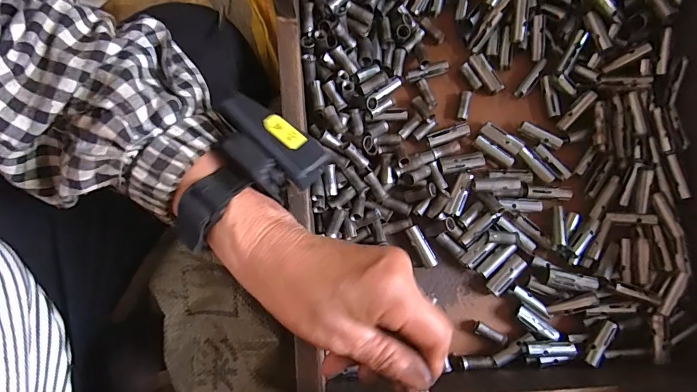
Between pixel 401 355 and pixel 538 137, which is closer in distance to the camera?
pixel 401 355

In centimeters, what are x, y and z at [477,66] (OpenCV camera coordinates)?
(11.3, -11.3, 34.7)

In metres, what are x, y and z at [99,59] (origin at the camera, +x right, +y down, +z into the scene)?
(-0.146, -0.080, 0.234)

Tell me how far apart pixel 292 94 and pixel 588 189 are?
0.842 ft

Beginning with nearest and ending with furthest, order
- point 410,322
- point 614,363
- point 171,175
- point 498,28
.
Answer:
1. point 410,322
2. point 171,175
3. point 614,363
4. point 498,28

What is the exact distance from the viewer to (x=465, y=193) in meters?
0.334

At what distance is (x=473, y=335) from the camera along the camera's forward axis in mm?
329

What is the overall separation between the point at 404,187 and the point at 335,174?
0.207ft

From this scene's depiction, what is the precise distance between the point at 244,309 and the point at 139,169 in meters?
0.153

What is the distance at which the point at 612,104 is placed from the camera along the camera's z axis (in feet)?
1.079

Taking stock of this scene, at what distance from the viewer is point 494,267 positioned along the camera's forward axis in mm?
326

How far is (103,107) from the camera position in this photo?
22.0cm

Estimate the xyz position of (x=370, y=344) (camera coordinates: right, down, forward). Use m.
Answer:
(0.012, 0.081, 0.218)

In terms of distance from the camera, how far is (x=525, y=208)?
334 mm

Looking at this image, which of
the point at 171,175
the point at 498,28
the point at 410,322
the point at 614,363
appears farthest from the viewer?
the point at 498,28

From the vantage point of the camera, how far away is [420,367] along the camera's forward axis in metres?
0.219

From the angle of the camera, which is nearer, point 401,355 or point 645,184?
point 401,355

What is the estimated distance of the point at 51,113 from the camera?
0.750ft

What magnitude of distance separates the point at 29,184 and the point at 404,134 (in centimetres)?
27.2

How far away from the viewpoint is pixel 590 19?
33.0 centimetres

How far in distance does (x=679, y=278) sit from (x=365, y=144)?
264 mm

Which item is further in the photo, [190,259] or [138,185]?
[190,259]

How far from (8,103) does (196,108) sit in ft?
0.325
